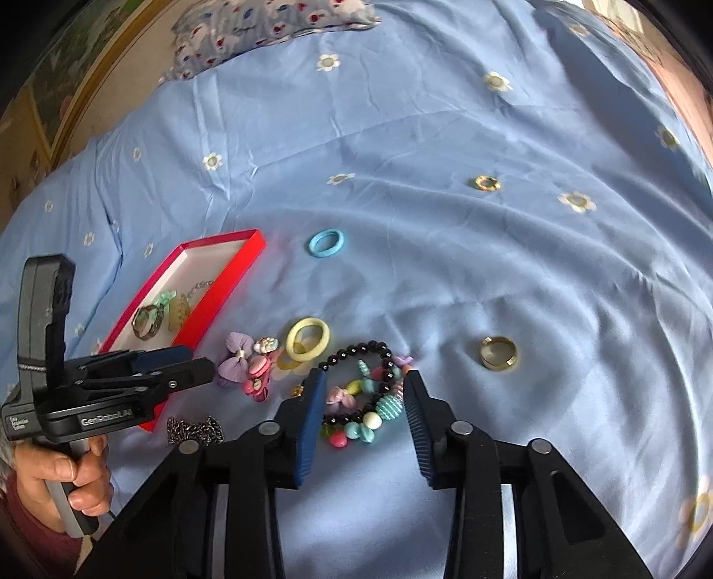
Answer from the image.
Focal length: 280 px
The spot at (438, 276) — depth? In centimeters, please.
20.3 centimeters

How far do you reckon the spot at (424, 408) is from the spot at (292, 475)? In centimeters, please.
4.9 centimeters

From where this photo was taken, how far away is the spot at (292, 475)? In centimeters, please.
6.2 centimeters

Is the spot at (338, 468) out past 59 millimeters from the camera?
yes

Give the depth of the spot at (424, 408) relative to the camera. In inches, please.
3.5 inches

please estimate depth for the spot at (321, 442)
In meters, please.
0.143 meters

